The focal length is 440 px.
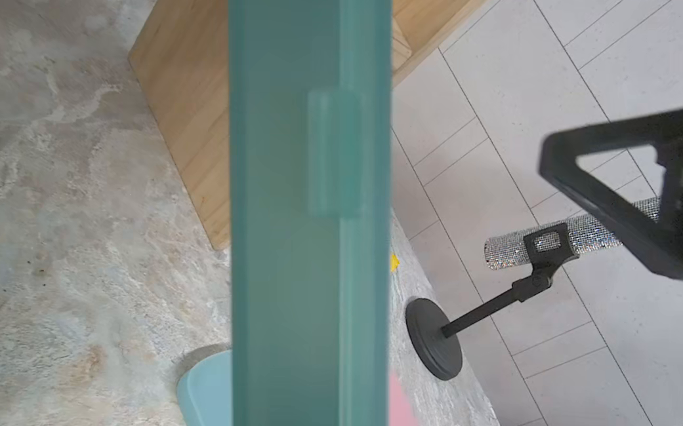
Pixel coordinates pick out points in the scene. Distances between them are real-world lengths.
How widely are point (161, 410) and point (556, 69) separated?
0.655 metres

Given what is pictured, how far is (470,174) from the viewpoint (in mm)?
730

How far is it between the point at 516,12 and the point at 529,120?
5.65 inches

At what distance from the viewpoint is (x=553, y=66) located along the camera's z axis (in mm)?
677

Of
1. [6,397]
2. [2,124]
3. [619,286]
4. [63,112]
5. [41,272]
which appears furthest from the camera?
[619,286]

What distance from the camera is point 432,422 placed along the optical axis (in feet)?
1.602

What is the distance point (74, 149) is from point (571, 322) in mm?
658

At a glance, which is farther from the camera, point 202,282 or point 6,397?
point 202,282

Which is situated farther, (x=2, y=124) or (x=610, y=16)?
(x=610, y=16)

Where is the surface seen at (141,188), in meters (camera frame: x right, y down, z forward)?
(-0.160, -0.016, 0.349)

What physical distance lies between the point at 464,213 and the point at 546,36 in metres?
0.249

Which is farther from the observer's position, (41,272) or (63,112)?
(63,112)

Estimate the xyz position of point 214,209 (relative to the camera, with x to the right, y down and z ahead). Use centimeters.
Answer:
(-10.9, 0.0, 37.4)

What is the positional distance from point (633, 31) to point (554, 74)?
92 millimetres

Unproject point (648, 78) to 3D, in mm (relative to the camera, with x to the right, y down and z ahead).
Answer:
(387, -151, 622)

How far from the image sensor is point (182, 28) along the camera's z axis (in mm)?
385

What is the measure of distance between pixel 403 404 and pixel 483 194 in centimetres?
37.9

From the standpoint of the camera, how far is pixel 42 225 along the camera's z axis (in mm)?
272

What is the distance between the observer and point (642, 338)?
24.00 inches

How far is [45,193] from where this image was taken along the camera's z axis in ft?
0.936

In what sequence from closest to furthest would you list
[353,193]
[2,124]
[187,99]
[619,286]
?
[353,193]
[2,124]
[187,99]
[619,286]

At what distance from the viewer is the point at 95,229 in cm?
29.8

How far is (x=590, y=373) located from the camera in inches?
25.11
